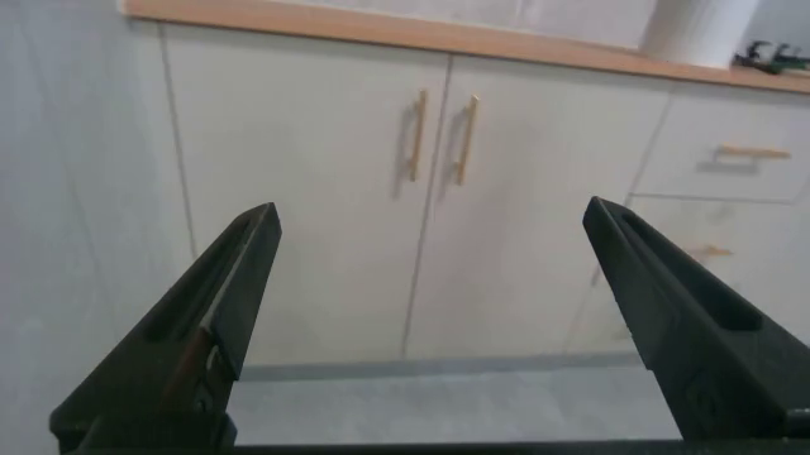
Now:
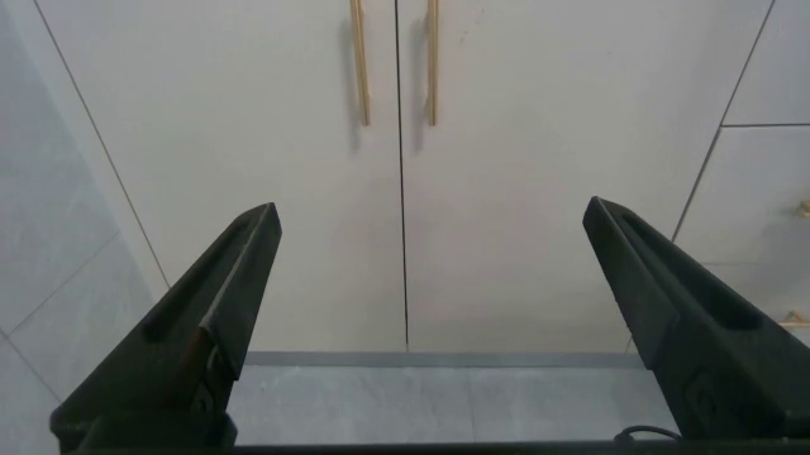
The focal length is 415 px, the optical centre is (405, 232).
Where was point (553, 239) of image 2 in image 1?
[521, 266]
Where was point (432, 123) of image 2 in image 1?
[458, 183]
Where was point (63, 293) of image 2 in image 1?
[137, 310]
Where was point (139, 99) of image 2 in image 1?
[228, 146]
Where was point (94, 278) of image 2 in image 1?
[154, 297]
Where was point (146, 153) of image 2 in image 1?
[218, 189]
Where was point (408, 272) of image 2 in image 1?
[413, 291]
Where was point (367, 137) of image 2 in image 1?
[405, 187]
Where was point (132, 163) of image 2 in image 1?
[202, 197]
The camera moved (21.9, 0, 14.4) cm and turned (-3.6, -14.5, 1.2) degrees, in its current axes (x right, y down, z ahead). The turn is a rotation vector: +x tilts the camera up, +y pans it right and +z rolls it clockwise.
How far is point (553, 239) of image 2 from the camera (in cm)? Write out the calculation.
Match in image 1: (521, 266)
Lens distortion: small
With the camera's turn undone = (521, 266) rotated by (3.6, 14.5, -1.2) degrees = (646, 238)
Parallax in x = 646 - 553 = 93 px
Pixels from centre = 646 - 405 = 241 px
Depth = (focal length * move right - pixels from centre * move ahead) / parallax = (415 * 21.9 - 241 * 14.4) / 93 = (9088.5 - 3470.4) / 93 = 5618.1 / 93 = 60.4 cm
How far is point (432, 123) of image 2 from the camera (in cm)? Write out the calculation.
Match in image 1: (458, 183)
Lens distortion: small
With the camera's turn undone = (458, 183) rotated by (3.6, 14.5, -1.2) degrees = (571, 150)
Parallax in x = 571 - 432 = 139 px
Pixels from centre = 571 - 405 = 166 px
Depth = (focal length * move right - pixels from centre * move ahead) / parallax = (415 * 21.9 - 166 * 14.4) / 139 = (9088.5 - 2390.4) / 139 = 6698.1 / 139 = 48.2 cm
